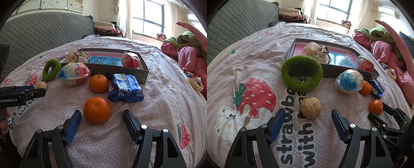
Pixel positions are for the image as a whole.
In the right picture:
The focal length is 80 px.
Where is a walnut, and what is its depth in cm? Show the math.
Position in the image: (310, 108)
Endpoints: (302, 114), (319, 101)
Apparent size = √((319 − 302)² + (114 − 101)²) = 21 px
Actual size ≈ 3.2 cm
Depth = focal length × actual size ÷ apparent size = 80 × 3.2 ÷ 21 = 12.2 cm
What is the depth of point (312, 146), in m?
0.091
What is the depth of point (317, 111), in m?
0.112
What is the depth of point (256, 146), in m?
0.070
